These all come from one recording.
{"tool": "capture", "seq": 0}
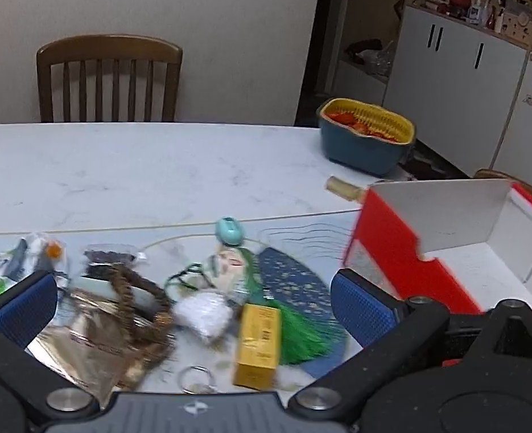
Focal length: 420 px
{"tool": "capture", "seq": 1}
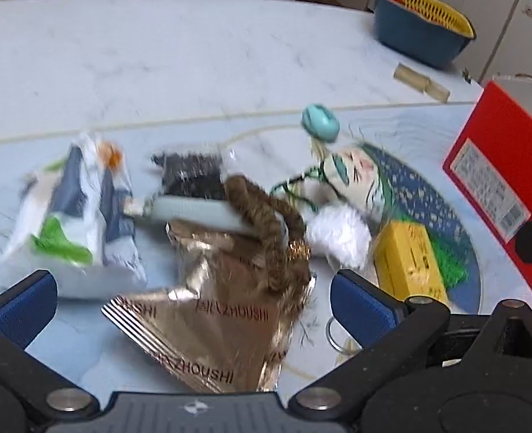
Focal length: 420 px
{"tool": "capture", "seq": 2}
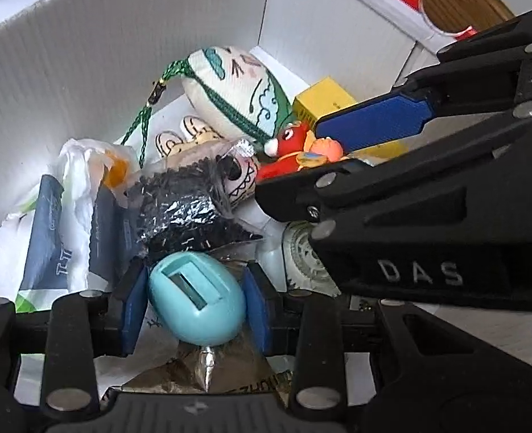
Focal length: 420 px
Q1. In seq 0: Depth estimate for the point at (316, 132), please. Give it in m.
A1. ~0.841m

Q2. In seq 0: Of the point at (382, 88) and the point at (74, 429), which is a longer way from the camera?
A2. the point at (382, 88)

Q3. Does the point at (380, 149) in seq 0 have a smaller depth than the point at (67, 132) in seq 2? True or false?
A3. false

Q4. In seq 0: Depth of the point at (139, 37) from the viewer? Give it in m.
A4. ~1.174m

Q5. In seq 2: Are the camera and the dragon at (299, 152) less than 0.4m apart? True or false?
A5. true

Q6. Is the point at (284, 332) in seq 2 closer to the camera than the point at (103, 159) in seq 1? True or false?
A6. true

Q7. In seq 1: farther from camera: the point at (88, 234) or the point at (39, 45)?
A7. the point at (39, 45)

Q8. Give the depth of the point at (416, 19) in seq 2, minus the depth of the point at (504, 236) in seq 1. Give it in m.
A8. -0.170m

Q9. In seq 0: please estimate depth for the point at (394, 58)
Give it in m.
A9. ~2.760m

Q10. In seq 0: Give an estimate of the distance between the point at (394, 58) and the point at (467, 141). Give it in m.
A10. ~0.877m

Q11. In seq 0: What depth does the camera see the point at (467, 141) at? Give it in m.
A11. ~2.261m

